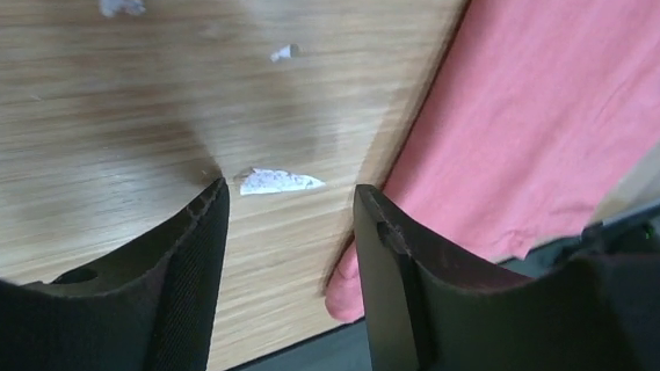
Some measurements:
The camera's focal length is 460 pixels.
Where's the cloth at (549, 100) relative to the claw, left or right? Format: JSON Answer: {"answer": "right"}
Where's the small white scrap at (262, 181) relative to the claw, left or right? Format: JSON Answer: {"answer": "left"}
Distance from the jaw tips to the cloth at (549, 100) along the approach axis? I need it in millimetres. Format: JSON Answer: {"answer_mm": 62}
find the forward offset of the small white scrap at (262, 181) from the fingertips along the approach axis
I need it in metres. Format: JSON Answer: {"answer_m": 0.006}
